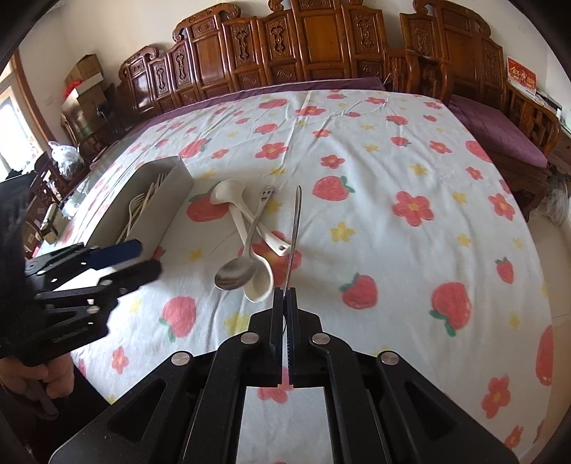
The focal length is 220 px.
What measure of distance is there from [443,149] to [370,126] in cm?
14.6

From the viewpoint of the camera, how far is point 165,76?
3.600 feet

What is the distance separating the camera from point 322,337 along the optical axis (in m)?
0.079

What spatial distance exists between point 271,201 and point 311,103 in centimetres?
35.9

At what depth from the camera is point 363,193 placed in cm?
26.1

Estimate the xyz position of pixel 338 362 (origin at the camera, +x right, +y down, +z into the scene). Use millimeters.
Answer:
(18, 41, 65)

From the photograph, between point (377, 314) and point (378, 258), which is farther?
point (378, 258)

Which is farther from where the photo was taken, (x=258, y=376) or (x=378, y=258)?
(x=378, y=258)

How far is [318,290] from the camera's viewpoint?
200 millimetres

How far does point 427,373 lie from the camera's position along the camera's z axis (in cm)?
13.1

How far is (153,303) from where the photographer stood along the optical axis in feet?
0.735

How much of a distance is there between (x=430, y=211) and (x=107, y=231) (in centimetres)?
48.1

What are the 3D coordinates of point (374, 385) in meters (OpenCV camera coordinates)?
(0.032, 0.052, 0.062)

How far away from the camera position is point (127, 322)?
8.42 inches

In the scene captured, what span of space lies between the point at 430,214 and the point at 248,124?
417 millimetres

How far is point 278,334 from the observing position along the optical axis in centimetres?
8.7

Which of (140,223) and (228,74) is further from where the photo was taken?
(228,74)

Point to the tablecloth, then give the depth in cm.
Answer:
(393,171), 27.4 cm
